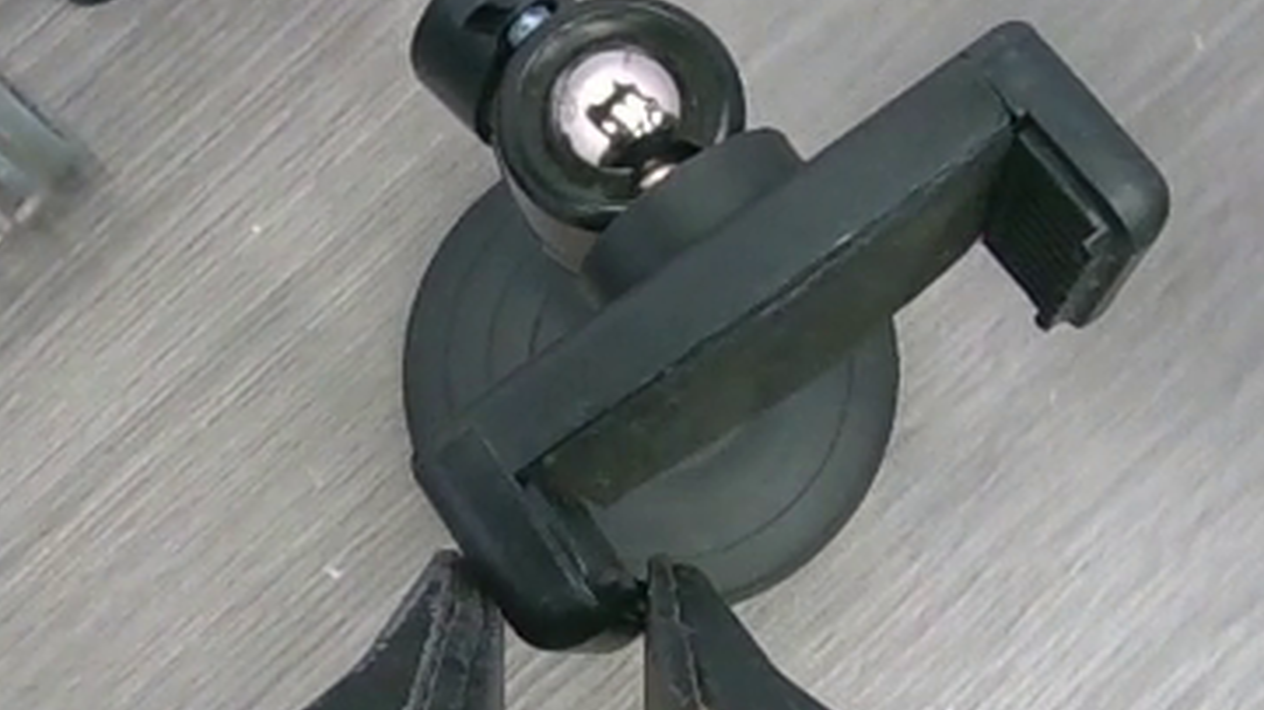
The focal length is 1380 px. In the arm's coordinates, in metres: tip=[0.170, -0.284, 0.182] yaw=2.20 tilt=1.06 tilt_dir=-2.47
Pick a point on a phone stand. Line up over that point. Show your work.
Phone stand: at (782, 316)
Where the gripper would land: (571, 588)
Error right in the picture ≈ 0.022 m
Error up in the picture ≈ 0.024 m
Picture right, in the arm's axes = (cos(yaw), sin(yaw)) = (cos(2.20), sin(2.20)) = (-0.589, 0.808)
Picture up, in the arm's axes = (-sin(yaw), cos(yaw)) = (-0.808, -0.589)
Move = error right * picture right + error up * picture up = 0.022 * (-0.589, 0.808) + 0.024 * (-0.808, -0.589) = (-0.032, 0.004) m
Target = tip + move = (0.170, -0.284) + (-0.032, 0.004) = (0.138, -0.280) m
Distance to move = sqrt((-0.032)^2 + 0.004^2) = 0.032 m
Lined up already (within 0.02 m)? 0.032 >= 0.02, so no
